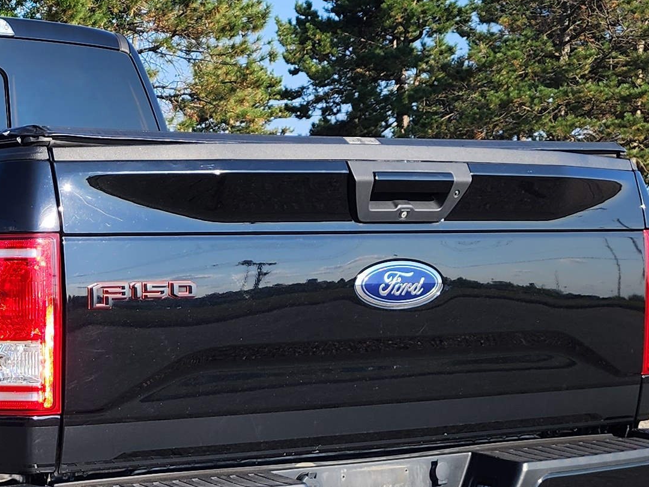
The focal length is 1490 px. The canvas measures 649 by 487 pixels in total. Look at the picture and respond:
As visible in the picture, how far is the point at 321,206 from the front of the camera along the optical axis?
11.2 feet

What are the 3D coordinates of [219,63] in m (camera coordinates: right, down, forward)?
(-3.29, -5.53, 46.90)

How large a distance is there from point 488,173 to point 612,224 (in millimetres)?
487

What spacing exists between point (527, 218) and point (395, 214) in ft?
1.45

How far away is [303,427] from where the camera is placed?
11.1 ft

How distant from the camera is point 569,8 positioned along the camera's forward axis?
54572 mm

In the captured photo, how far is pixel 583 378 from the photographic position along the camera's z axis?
4017 mm

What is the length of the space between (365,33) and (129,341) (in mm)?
54196

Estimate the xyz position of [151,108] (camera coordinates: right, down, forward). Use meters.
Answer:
(-0.65, -0.51, 5.68)

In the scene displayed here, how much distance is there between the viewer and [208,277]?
3192 millimetres

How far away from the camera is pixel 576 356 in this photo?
13.0 ft

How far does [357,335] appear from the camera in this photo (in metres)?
3.46

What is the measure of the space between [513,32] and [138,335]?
5240 cm

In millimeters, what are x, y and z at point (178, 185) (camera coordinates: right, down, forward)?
(-306, -122, 3169)

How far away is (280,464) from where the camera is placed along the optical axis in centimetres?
336

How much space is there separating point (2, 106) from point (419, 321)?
2.12m

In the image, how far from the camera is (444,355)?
3655 millimetres
